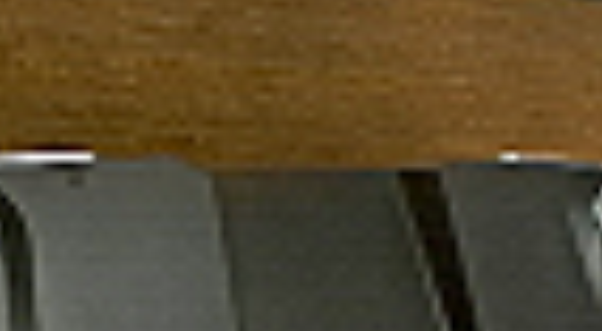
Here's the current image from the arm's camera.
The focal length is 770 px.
> Checking: how far is pixel (572,199) from pixel (21,292)? (in mm)
458mm
> Checking: how far is pixel (572,199) from my camera right now? (in mm)
668mm
> Pixel (512,131) is how far from the camera? (in mm)
798mm
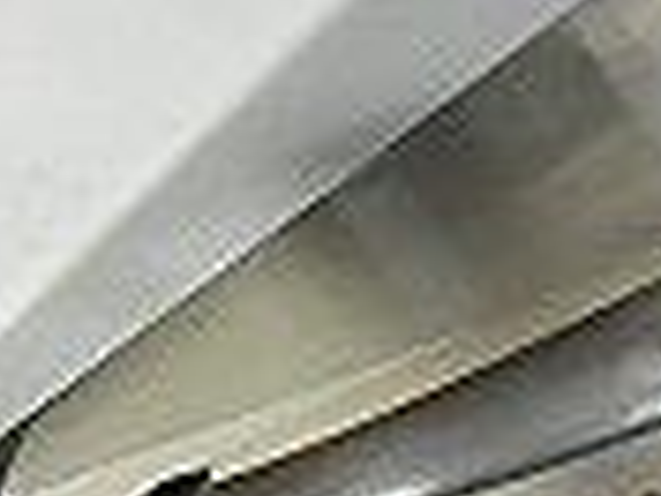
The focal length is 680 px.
> Checking: how far is pixel (476,484) from pixel (56,154)? (in mm)
137mm
> Checking: how far is pixel (476,484) from my camera right now? (in mm)
187mm
> Pixel (394,11) is how far from the camera? (in mm)
91mm
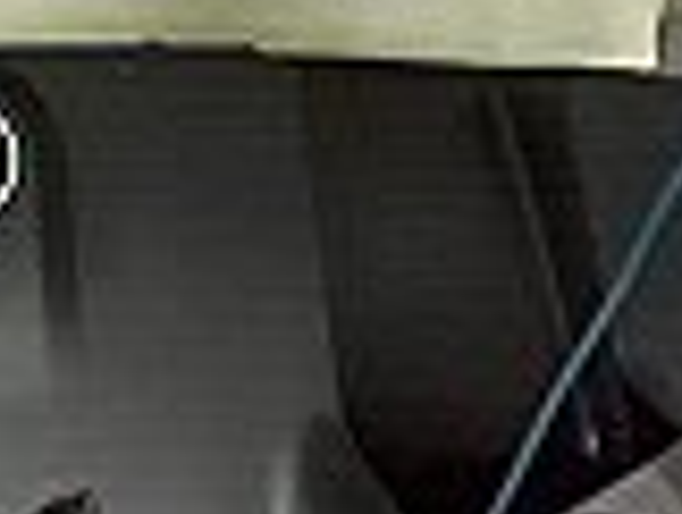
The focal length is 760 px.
> Checking: how far is pixel (248,80) from pixel (585,206)? (in mm)
231mm
> Checking: how far is pixel (130,105) from my camera right now? (in mm)
338mm
> Pixel (248,80) is how far from the camera? (in mm)
370mm
